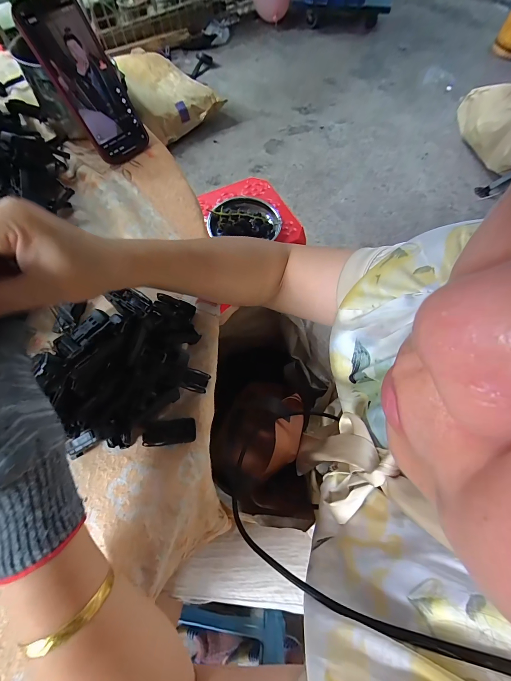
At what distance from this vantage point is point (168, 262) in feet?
0.824

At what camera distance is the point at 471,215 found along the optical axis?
67.64 inches

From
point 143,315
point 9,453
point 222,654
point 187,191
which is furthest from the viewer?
point 222,654

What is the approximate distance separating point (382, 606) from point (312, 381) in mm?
384

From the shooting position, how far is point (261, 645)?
0.667 metres

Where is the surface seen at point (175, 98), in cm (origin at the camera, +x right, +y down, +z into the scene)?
(-45.5, -136.1, 167.6)

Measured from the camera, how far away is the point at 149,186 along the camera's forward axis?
1.316 ft

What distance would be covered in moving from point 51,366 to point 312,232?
56.56 inches

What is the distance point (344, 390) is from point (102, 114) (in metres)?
0.466

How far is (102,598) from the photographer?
0.179m

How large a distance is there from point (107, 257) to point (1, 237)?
59 millimetres

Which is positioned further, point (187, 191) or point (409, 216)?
point (409, 216)

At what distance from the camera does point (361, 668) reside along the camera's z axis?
158 millimetres

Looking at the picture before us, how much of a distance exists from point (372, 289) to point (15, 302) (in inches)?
10.36

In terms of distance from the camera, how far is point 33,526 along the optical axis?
0.157m

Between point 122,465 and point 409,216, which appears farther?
point 409,216

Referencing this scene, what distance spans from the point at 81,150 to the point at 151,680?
57.4cm

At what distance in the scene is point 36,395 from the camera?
17.8 centimetres

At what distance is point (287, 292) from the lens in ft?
1.115

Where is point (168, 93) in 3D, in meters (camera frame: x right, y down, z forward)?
(-0.490, -1.379, 1.663)

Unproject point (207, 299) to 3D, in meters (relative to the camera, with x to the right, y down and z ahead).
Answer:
(-0.052, -0.044, 0.316)

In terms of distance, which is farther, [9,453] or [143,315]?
[143,315]

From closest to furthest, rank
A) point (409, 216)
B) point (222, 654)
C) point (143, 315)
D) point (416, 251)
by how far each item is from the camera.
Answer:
point (416, 251) < point (143, 315) < point (222, 654) < point (409, 216)
